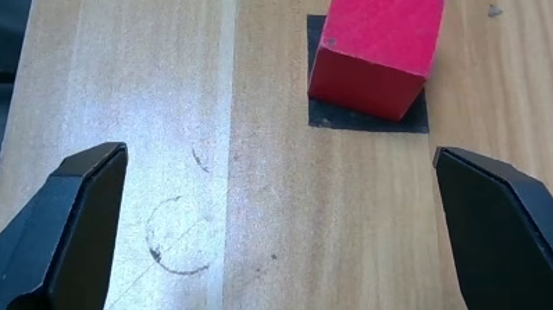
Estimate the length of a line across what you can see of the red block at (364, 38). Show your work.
Actual size: about 4.0 cm
Edges: (324, 28), (432, 57)
Apparent size = sqrt((432 - 324)^2 + (57 - 28)^2) = 112 px
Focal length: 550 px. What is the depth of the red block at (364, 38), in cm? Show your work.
Depth = focal length * actual size / apparent size = 550 * 4.0 / 112 = 19.6 cm
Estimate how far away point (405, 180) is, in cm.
21.8
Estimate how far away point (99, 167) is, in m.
0.10
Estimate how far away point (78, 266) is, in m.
0.09
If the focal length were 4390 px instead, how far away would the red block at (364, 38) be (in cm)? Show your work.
Depth = focal length * actual size / apparent size = 4390 * 4.0 / 112 = 156.8 cm
